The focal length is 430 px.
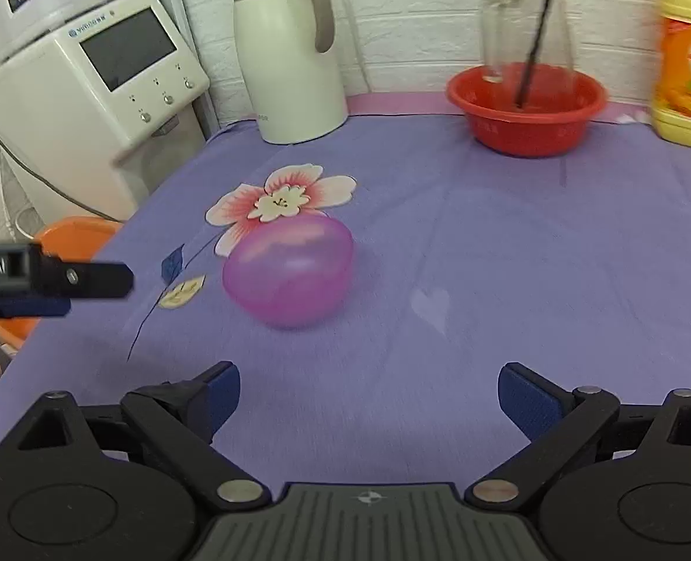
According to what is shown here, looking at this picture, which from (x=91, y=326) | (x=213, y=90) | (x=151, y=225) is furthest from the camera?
(x=213, y=90)

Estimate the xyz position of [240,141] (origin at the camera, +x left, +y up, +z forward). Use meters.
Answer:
(0.155, 0.201, 0.602)

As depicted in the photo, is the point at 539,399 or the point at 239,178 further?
the point at 239,178

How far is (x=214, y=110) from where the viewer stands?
28.79 inches

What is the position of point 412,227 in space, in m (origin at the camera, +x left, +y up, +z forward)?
(-0.059, 0.047, 0.378)

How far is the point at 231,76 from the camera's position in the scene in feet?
2.205

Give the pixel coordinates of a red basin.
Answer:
(531, 114)

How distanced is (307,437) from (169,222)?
1.086 feet

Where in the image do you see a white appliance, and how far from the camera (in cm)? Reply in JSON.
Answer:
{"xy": [97, 95], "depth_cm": 49.4}

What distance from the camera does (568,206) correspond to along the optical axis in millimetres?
352

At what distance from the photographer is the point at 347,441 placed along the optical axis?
249 mm

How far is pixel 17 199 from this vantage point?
786mm

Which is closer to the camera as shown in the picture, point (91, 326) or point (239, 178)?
point (91, 326)

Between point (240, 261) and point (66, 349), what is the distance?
0.690ft

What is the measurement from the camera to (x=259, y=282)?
322 mm

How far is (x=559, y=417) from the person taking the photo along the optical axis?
91 mm

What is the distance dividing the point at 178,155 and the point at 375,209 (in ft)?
1.559

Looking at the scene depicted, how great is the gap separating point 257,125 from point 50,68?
34.5cm

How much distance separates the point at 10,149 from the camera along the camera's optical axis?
0.650 meters

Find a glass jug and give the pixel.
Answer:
(523, 25)
